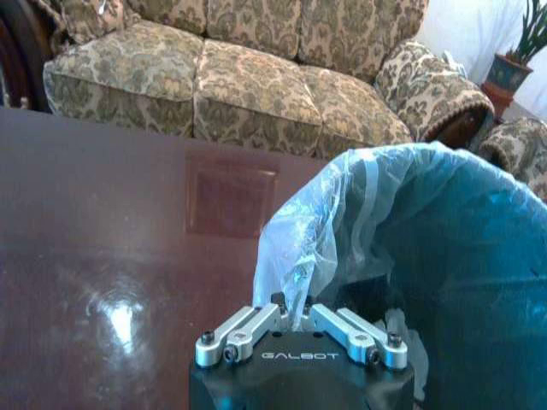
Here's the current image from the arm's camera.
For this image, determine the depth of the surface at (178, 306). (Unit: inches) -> 18.1 inches
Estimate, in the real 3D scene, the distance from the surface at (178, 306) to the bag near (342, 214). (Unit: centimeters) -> 33.4 centimeters
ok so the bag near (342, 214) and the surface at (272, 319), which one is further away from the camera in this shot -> The bag near (342, 214)
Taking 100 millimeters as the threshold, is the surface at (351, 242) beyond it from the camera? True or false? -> True
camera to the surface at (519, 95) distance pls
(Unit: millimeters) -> 2383 millimeters
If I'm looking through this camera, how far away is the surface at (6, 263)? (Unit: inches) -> 17.2 inches
